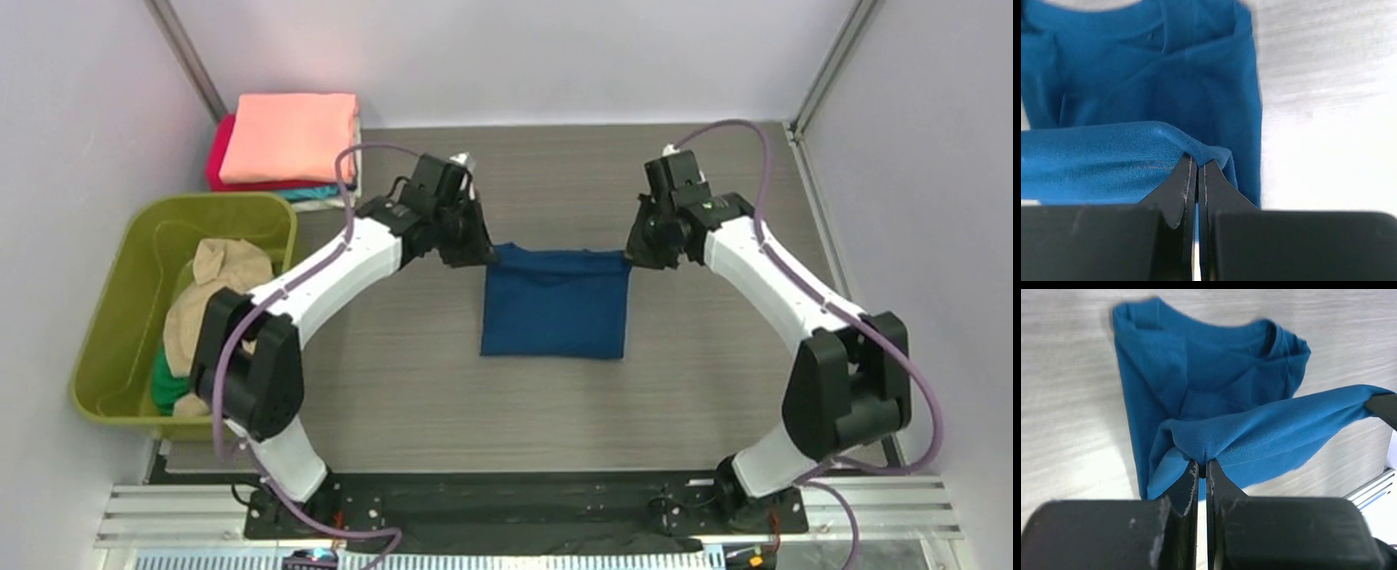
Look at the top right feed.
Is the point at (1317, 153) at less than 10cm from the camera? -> no
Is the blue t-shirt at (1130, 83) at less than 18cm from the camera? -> no
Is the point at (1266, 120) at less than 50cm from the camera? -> yes
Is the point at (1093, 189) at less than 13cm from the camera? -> no
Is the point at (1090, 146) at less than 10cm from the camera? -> no
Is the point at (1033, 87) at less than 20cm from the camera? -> no
